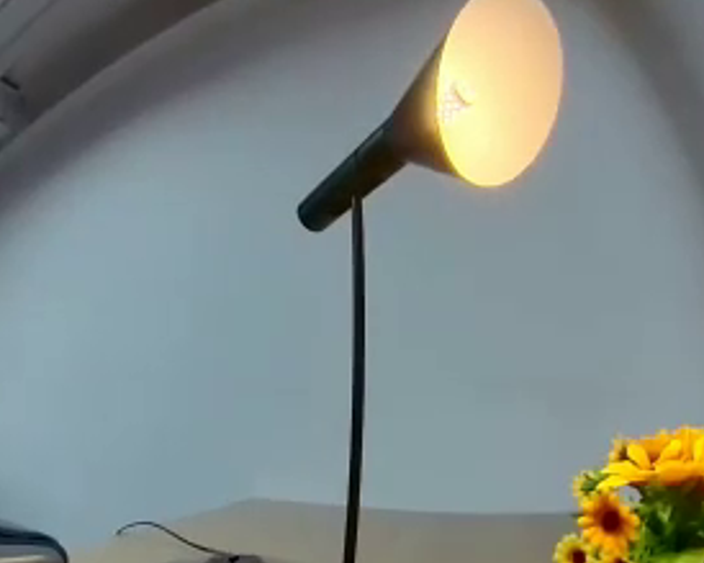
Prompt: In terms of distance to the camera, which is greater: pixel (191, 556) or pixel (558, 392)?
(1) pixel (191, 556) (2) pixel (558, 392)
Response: (2) pixel (558, 392)

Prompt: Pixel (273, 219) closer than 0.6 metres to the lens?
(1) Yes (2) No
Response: (2) No

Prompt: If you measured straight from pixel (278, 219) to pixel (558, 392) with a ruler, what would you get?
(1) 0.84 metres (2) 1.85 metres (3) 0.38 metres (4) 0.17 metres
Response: (1) 0.84 metres

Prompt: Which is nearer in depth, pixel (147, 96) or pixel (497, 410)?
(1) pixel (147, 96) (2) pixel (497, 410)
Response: (2) pixel (497, 410)

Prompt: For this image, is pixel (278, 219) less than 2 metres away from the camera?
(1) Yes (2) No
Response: (1) Yes

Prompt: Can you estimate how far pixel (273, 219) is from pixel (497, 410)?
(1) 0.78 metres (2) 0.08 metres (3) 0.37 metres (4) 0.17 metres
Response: (1) 0.78 metres

